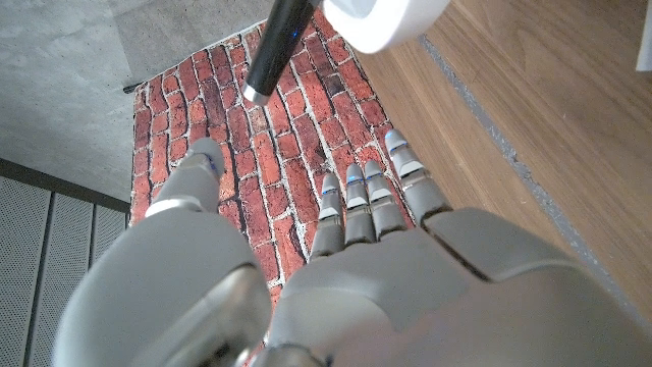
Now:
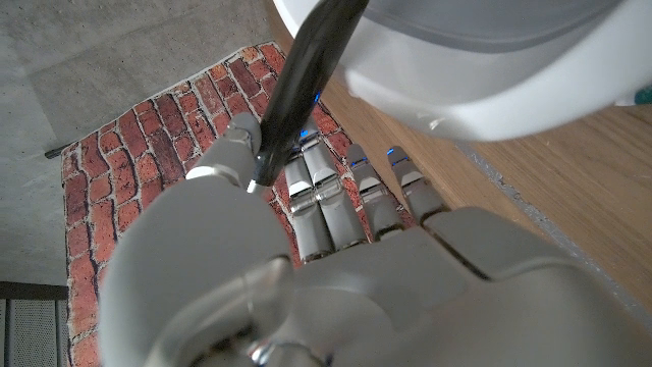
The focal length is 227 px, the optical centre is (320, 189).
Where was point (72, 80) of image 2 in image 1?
[146, 24]
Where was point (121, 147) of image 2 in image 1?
[179, 90]
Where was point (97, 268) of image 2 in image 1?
[152, 187]
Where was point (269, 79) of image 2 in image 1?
[313, 38]
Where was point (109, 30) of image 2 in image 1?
out of view
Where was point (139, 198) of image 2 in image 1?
[187, 136]
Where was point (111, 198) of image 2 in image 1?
[167, 132]
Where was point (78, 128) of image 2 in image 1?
[148, 70]
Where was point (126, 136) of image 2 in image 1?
[184, 80]
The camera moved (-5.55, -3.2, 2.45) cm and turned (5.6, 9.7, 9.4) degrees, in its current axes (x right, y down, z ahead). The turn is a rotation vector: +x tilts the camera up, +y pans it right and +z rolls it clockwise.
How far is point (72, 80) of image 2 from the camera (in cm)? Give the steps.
Same point in image 1: (146, 24)
Lens distortion: small, but non-square pixels can throw off triangulation
Estimated depth ~ 68.1 cm
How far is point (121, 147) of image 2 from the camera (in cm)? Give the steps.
Same point in image 1: (179, 90)
Lens distortion: small, but non-square pixels can throw off triangulation
Estimated depth ~ 74.9 cm
